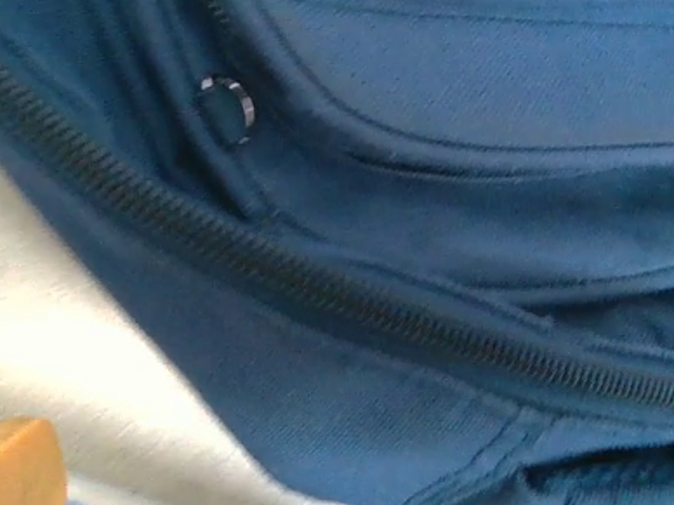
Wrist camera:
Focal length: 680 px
The camera sees pixel 673,294 at a depth of 152 millimeters.
The camera sees pixel 475,127 at a depth of 126 millimeters.
The camera sees pixel 350,42 at a depth of 115 millimeters.
